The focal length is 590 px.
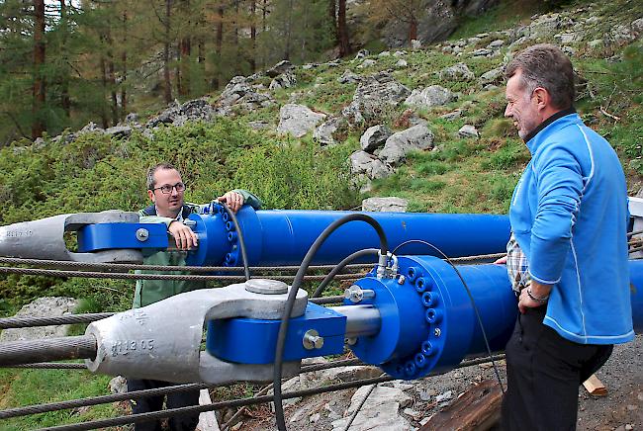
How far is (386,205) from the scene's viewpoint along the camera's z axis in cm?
755

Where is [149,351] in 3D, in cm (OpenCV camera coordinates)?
(-35, 28, 120)

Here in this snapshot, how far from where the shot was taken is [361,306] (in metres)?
1.67

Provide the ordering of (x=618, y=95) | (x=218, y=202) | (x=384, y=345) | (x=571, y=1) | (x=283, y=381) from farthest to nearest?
(x=571, y=1), (x=618, y=95), (x=283, y=381), (x=218, y=202), (x=384, y=345)

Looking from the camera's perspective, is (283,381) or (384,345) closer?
(384,345)

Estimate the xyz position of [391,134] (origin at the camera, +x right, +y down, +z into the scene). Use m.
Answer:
(1.25, -1.45, 10.53)

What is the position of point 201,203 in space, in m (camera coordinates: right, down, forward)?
(-1.48, -0.15, 7.22)

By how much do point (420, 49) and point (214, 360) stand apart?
73.2 ft

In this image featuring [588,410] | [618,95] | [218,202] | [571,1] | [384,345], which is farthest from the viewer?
[571,1]

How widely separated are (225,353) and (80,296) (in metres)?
5.98

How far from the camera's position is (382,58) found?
21125mm

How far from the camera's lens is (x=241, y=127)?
12320 mm

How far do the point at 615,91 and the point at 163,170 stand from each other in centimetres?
692

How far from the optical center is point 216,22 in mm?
25688

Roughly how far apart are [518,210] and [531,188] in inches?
3.3

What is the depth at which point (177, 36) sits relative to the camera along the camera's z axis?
23.7 metres

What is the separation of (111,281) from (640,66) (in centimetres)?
645

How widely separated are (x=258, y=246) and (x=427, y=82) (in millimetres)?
13549

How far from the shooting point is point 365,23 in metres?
30.4

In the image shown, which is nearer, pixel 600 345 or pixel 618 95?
pixel 600 345

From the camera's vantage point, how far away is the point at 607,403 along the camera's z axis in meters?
3.35

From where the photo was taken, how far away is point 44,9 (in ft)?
57.6

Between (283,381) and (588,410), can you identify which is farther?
(283,381)
